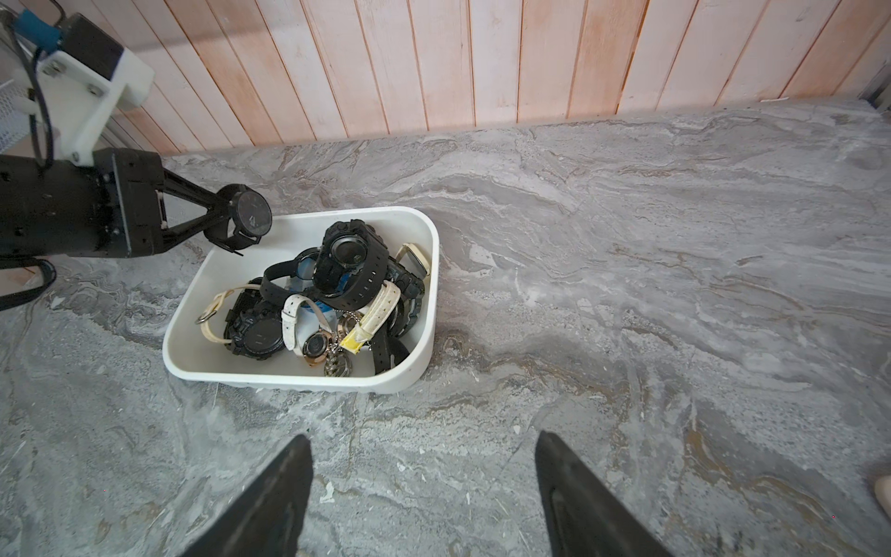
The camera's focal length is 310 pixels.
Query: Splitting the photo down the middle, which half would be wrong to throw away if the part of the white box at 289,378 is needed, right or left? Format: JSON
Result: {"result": "left"}
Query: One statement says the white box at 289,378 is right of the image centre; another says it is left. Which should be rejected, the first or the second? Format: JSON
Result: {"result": "the first"}
